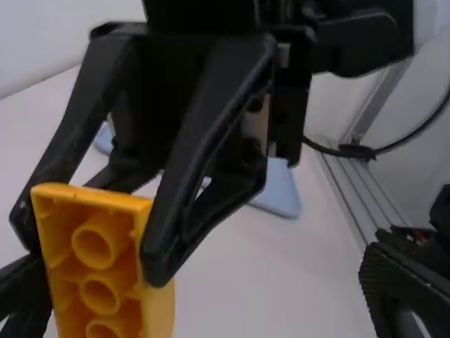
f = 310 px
How far do the arm's fingertips sit from the yellow block seen at <105, 270>? Approximately 3.1 cm
